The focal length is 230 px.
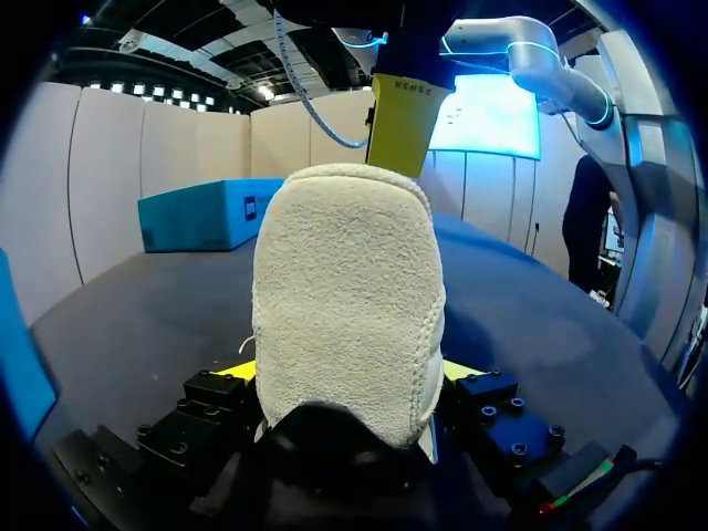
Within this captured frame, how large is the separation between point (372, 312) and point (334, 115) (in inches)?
102.48

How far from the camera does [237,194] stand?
0.421 meters

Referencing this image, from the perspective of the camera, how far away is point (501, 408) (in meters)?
0.055

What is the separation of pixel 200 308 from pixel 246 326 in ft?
0.246

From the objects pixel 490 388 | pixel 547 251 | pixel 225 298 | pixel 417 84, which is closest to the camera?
pixel 490 388

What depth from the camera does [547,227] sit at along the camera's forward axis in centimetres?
177.5

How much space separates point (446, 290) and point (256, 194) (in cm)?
46.9

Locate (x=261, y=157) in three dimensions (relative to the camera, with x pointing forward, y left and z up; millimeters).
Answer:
(2440, 1089, 1365)

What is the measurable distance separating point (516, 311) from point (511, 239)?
2.316 metres

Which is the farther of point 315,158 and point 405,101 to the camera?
point 315,158

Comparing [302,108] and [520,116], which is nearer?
[520,116]

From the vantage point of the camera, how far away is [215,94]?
129.69 inches

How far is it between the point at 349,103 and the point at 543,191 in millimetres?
2201

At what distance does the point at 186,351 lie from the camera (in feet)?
0.505

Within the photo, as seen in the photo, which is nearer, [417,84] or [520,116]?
[417,84]

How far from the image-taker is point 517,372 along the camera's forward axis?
0.441 feet

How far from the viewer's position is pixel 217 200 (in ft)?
1.247

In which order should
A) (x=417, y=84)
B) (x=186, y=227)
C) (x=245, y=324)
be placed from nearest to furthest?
(x=417, y=84) → (x=245, y=324) → (x=186, y=227)

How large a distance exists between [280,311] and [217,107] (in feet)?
18.672

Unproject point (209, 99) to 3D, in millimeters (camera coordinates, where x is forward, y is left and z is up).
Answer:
(3220, 2990, 3613)

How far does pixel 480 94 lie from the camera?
1136mm

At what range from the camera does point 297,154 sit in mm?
2334

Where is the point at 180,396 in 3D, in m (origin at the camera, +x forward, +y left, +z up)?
(0.110, 0.117, -0.086)
